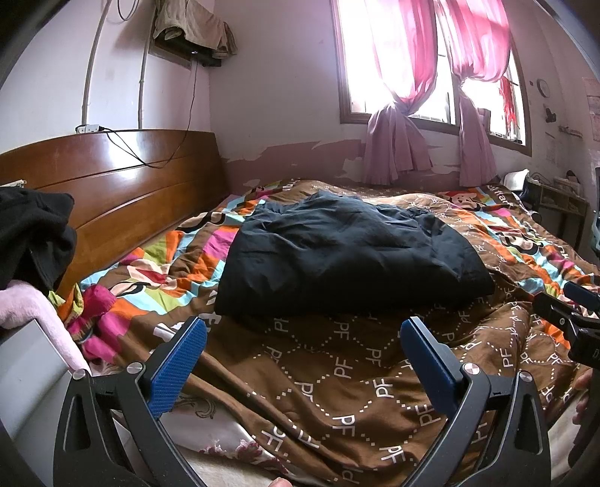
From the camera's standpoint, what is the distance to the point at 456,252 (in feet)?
1.30

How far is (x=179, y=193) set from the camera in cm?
100.3

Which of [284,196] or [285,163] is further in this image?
[285,163]

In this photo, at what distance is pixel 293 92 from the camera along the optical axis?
1.27 m

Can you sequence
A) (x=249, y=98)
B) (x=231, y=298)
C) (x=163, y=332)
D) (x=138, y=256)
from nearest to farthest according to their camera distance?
(x=163, y=332) → (x=231, y=298) → (x=138, y=256) → (x=249, y=98)

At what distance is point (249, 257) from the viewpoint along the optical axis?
1.239 ft

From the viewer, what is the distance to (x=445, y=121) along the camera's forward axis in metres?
1.25

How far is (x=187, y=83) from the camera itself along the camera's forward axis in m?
1.02

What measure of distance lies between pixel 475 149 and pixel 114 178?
6.723 ft

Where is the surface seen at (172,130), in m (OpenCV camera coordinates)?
(-0.654, -0.621, 0.909)

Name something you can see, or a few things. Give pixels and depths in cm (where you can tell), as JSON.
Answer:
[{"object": "wooden headboard", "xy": [113, 187], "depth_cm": 59.3}, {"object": "pink fabric", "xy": [41, 311]}, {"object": "shelf", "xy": [558, 208]}, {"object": "dark navy garment", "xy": [349, 255], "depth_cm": 35.3}]

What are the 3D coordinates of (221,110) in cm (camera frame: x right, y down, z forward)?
(-57.6, -101.9, 134.3)

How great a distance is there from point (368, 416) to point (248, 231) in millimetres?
367

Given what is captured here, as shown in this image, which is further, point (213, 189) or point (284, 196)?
point (213, 189)

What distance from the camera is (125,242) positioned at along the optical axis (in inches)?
26.14

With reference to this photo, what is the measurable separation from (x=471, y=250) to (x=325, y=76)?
4.699 feet

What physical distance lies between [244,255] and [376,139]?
1287mm

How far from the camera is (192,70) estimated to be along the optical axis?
102.4 cm
